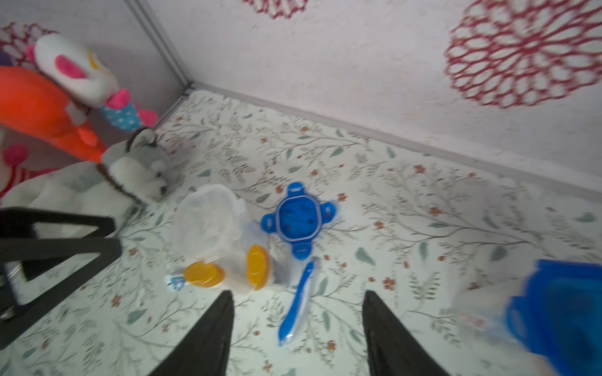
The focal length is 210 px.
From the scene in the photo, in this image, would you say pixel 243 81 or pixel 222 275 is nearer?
pixel 222 275

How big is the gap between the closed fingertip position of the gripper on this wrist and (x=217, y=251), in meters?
0.155

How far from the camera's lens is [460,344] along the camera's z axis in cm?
25.8

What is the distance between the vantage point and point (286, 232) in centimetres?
36.1

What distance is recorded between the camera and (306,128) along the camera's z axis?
1.540 feet

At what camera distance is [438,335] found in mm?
266

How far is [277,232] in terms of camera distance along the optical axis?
0.360 meters

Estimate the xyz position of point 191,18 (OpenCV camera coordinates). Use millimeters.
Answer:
(-240, -346, 470)

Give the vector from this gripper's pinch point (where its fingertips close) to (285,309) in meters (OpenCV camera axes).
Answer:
(-0.020, 0.121, 0.214)

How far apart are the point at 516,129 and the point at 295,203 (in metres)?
0.371

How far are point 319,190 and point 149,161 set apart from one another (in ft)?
1.071

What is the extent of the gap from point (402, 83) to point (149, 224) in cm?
53.4

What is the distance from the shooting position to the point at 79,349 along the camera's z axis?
0.327 m

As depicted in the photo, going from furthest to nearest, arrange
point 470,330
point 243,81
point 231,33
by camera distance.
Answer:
point 243,81, point 231,33, point 470,330

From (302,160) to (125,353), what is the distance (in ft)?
1.330

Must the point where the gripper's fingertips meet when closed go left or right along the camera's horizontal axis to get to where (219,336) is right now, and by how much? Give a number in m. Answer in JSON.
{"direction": "left", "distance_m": 0.031}

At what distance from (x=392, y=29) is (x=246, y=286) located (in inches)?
16.18

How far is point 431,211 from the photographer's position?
13.38 inches

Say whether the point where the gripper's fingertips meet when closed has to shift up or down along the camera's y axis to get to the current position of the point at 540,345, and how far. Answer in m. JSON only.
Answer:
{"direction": "down", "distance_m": 0.053}

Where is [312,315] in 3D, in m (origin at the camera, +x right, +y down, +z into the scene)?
(0.020, 0.175, 0.299)

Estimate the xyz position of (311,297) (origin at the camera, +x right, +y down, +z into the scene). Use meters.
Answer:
(0.020, 0.157, 0.310)

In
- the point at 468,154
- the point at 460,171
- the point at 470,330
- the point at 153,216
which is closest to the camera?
the point at 470,330

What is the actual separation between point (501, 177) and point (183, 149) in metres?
0.634

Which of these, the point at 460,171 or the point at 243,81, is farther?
the point at 243,81

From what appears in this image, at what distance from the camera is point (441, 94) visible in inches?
13.55

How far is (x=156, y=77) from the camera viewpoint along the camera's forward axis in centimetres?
59.4
